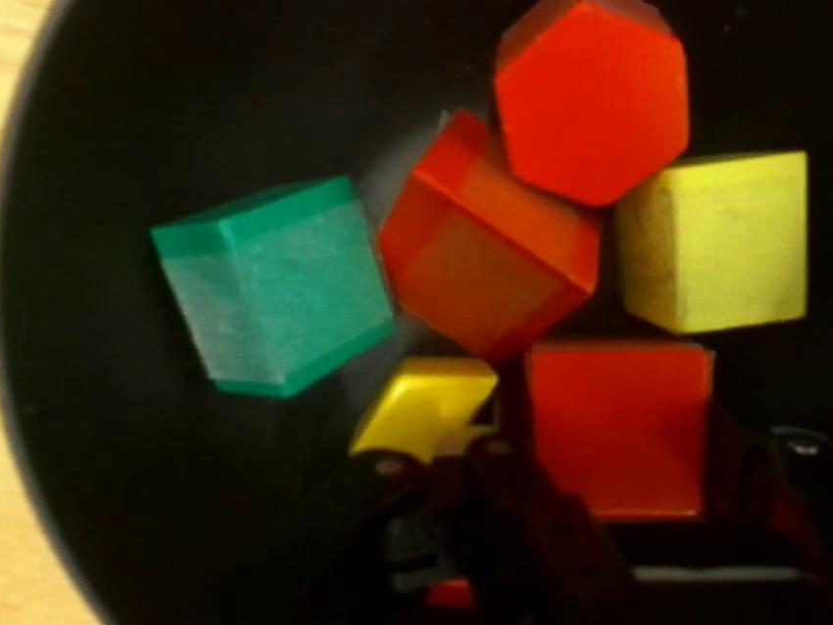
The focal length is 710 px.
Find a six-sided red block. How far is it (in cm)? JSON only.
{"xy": [592, 108], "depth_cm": 12.6}
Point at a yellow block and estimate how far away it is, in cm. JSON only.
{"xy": [734, 245], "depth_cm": 13.4}
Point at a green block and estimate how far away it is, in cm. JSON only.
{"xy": [290, 293], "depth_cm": 13.0}
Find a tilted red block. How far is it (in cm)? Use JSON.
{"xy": [485, 239], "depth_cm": 13.4}
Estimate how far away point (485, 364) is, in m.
0.159
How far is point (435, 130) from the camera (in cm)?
16.3
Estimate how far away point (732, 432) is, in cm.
13.9
